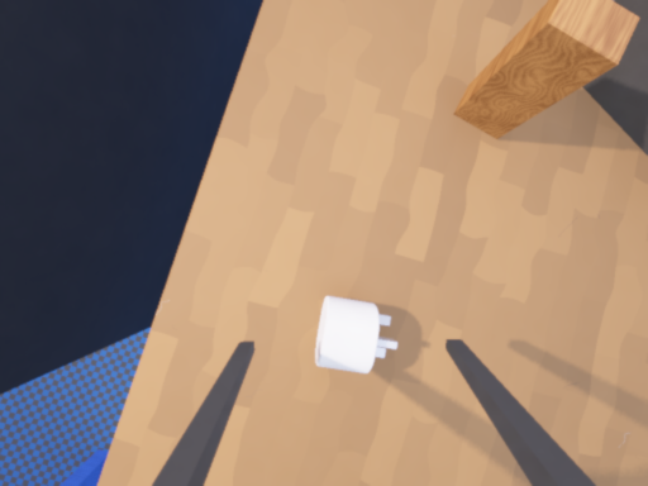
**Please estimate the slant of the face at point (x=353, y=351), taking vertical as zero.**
about 85°

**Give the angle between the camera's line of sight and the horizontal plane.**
about 85°

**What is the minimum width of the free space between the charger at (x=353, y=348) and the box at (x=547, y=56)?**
about 6.2 inches

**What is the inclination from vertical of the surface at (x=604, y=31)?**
about 90°

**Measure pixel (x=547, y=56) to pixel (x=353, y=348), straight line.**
about 7.4 inches

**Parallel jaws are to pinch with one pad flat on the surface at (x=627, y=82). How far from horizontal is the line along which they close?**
about 0°

